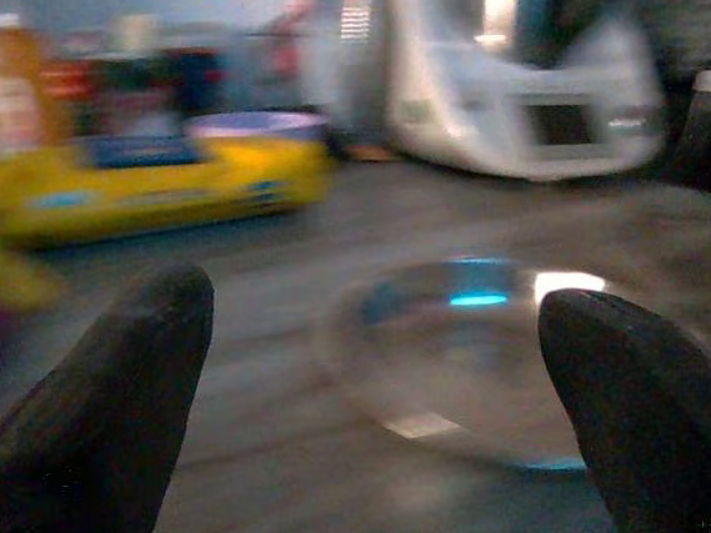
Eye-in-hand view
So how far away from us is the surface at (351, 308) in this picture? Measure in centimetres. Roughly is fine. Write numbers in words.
twenty-eight centimetres

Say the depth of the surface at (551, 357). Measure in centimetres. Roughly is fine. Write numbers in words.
ten centimetres

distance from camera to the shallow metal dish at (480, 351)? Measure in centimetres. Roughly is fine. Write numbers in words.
twenty-five centimetres

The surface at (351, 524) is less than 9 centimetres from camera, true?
no

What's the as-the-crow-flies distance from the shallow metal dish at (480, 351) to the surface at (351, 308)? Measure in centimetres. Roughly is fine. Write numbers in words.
seven centimetres

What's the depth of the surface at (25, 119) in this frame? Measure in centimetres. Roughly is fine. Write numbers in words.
forty-five centimetres

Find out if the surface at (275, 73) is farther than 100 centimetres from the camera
no

